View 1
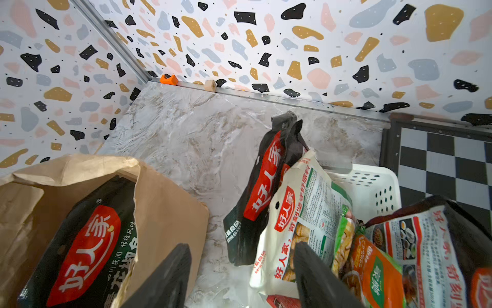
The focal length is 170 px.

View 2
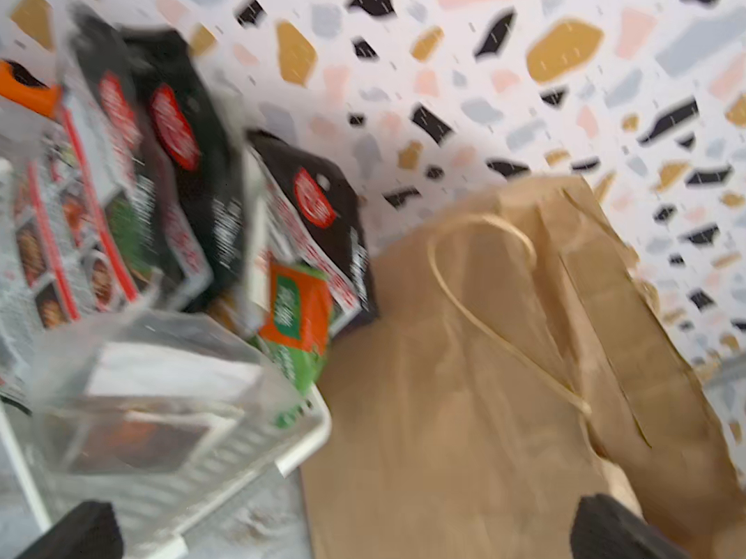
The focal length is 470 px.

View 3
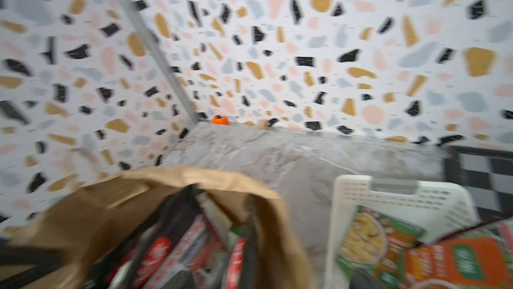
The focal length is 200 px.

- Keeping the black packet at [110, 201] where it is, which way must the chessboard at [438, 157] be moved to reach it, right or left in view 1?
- left
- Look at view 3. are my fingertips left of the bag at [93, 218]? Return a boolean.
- false
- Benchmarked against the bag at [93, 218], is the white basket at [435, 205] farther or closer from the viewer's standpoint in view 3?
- farther
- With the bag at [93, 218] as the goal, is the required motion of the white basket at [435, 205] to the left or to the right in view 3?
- left
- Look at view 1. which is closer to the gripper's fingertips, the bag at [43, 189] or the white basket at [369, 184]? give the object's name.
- the bag
